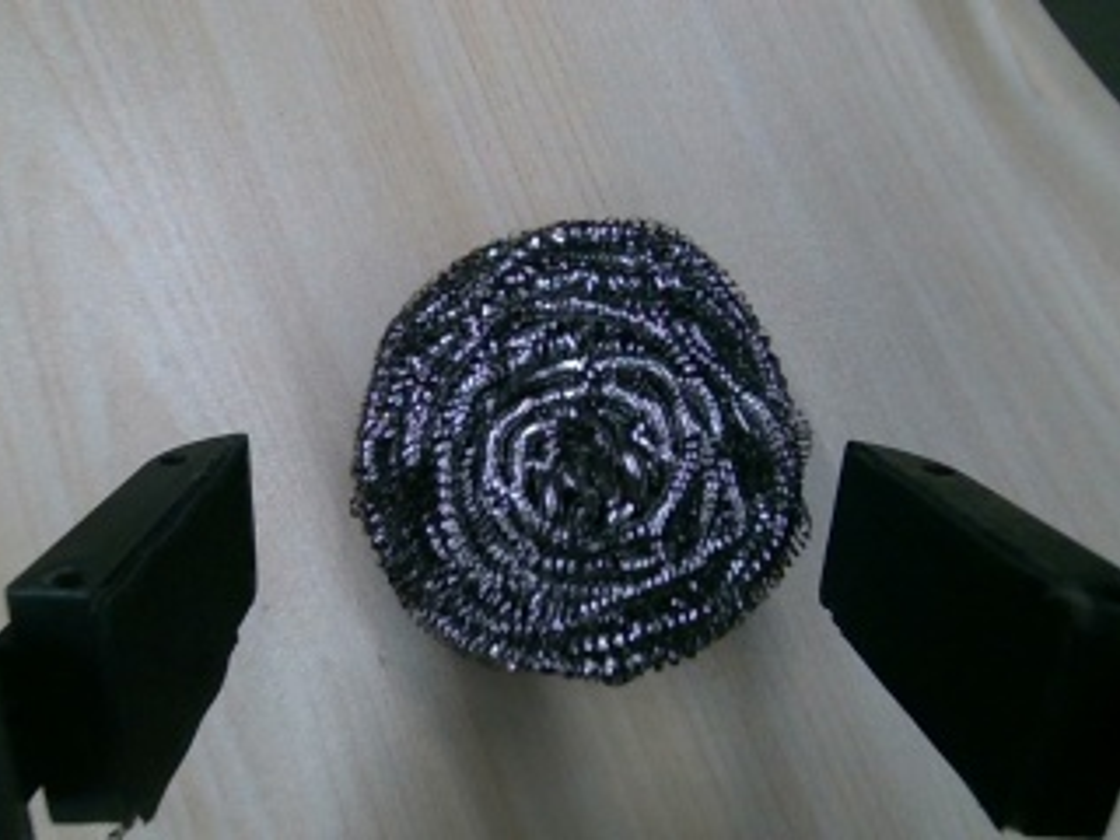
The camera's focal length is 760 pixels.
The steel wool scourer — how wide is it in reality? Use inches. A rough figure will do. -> Approx. 2 inches
